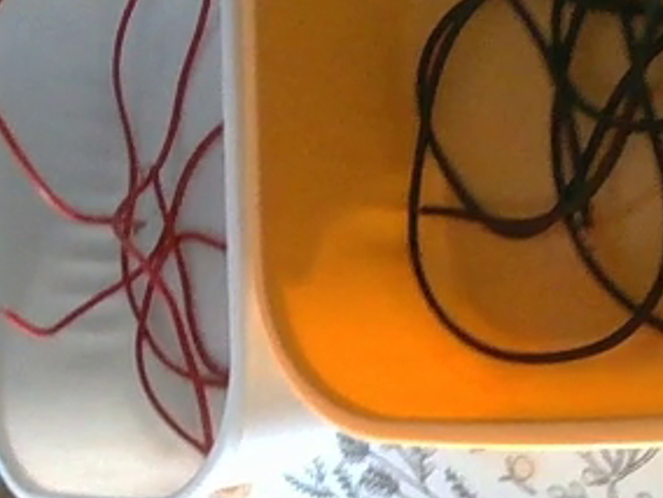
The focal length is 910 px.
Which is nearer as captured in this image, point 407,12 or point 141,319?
point 407,12

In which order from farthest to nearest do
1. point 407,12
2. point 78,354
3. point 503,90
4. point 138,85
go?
point 138,85 → point 78,354 → point 407,12 → point 503,90

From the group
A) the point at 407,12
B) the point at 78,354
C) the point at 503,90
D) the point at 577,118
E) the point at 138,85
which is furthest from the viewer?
the point at 138,85

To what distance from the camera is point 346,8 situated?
285 mm

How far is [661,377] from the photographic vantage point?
0.748ft

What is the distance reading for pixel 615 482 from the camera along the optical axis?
24.0 cm

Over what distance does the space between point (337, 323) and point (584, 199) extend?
75 millimetres

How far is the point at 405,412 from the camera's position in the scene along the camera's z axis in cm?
22.4

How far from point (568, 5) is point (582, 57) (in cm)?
1.7

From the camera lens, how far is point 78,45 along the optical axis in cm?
40.4

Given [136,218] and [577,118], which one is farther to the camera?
[136,218]

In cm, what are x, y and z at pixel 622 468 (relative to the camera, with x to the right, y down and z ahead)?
(7.8, 5.9, 23.9)

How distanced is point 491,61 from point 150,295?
18.6 cm

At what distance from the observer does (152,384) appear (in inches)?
15.07

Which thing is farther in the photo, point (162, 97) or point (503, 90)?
point (162, 97)

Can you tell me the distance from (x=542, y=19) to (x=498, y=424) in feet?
0.42

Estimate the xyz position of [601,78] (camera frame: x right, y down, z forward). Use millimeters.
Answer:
(73, -46, 248)

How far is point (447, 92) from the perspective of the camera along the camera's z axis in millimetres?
289

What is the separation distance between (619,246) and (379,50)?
0.331 feet

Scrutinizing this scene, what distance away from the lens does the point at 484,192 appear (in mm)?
275

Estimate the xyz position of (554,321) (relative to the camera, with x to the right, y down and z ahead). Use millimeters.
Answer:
(62, 20, 253)

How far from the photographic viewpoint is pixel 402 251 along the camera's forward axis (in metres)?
0.28

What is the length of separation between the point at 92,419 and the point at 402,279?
0.535ft
